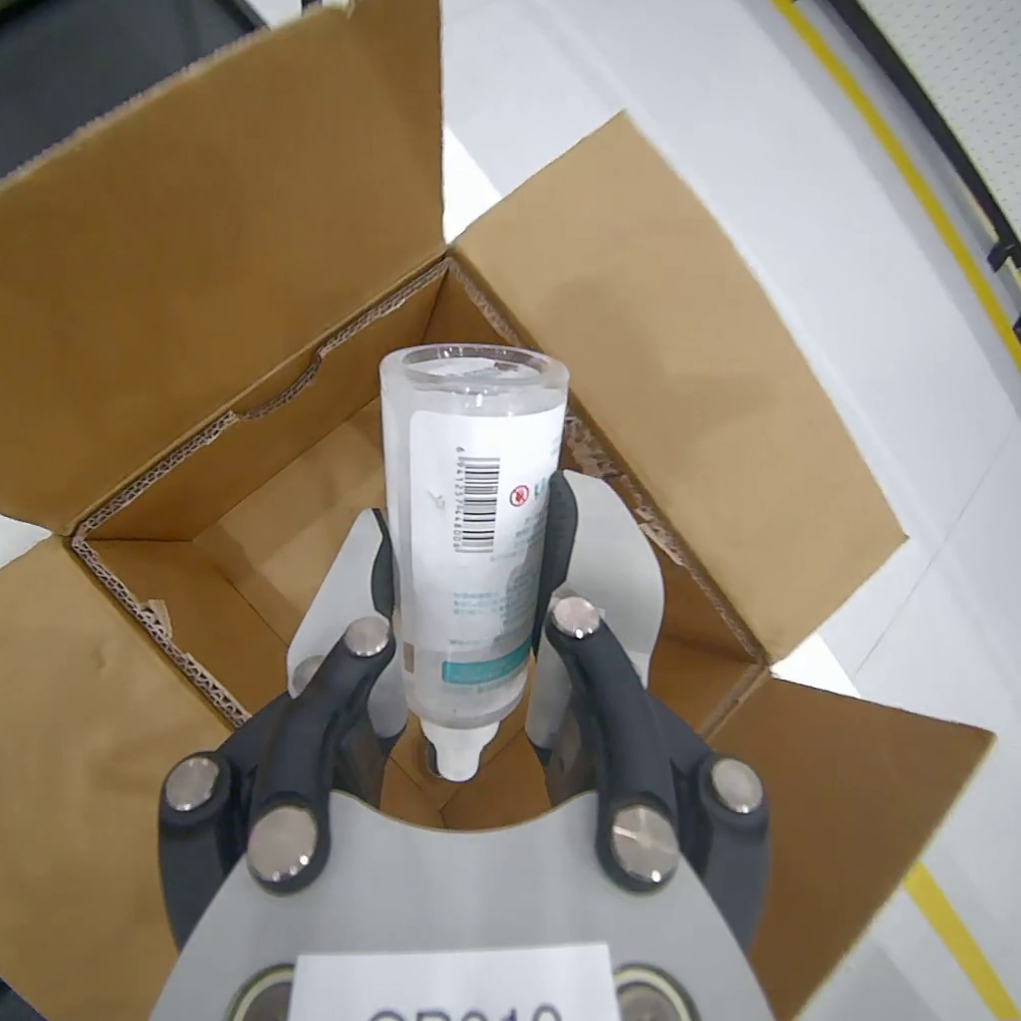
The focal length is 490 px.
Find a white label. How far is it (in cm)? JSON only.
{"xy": [565, 982], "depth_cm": 5.2}
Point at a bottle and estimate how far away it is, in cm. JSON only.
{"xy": [472, 419], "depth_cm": 9.6}
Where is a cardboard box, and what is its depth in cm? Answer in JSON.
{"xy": [133, 352], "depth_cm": 17.1}
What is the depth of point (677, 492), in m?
0.267
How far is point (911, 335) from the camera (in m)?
1.455
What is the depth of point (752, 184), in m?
1.351
